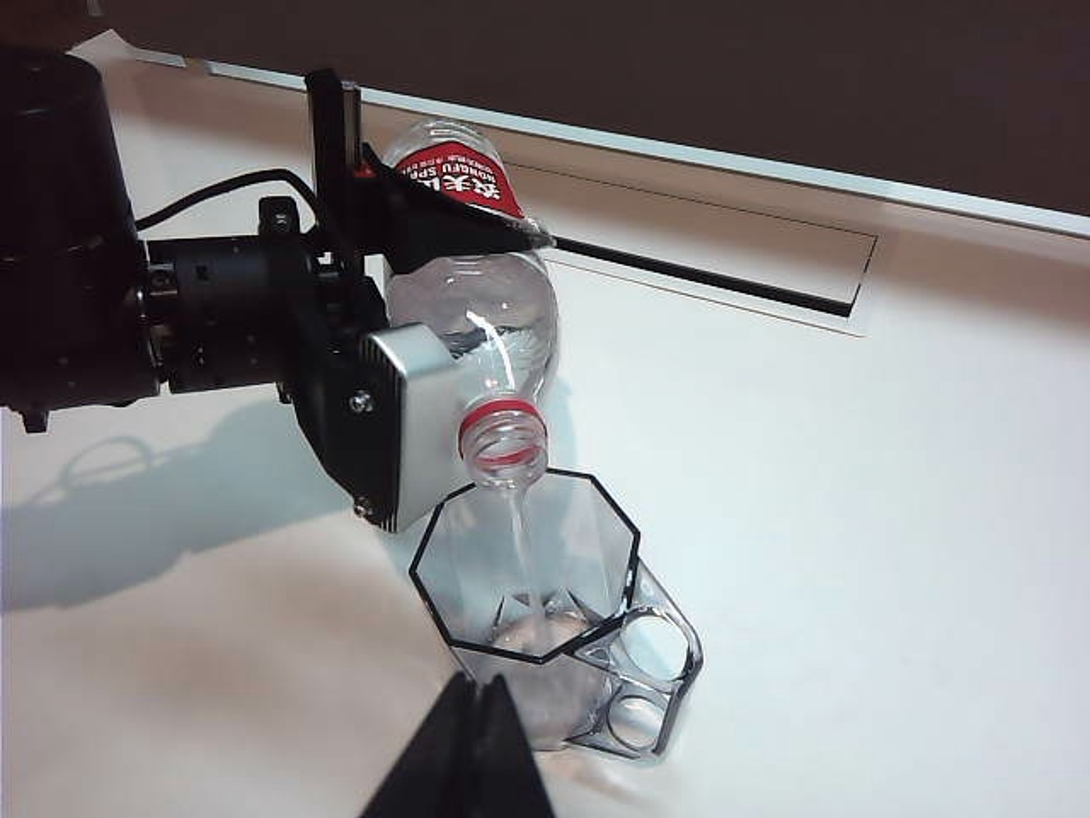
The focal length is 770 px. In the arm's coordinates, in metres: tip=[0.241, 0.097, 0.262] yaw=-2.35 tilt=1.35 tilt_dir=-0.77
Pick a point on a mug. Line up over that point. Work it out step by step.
Mug: at (562, 656)
Going straight down, the gripper lands: below the image
Gap right in the image ≈ 0.006 m
Gap up in the image ≈ 0.079 m
Image right, in the arm's axes = (cos(yaw), sin(yaw)) = (cos(-2.35), sin(-2.35)) = (-0.703, -0.711)
Image up, in the arm's axes = (-sin(yaw), cos(yaw)) = (0.711, -0.703)
Move = gap right * image right + gap up * image up = 0.006 * (-0.703, -0.711) + 0.079 * (0.711, -0.703) = (0.052, -0.060) m
Target = tip + move = (0.241, 0.097) + (0.052, -0.060) = (0.293, 0.037) m
Distance to move = sqrt(0.052^2 + (-0.060)^2) = 0.079 m
Already lined up (within 0.02 m)? 0.079 >= 0.02, so no
